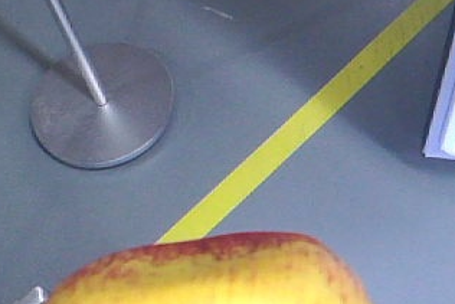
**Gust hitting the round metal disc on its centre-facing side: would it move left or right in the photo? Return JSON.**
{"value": "left"}

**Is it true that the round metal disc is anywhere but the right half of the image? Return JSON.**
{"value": "yes"}

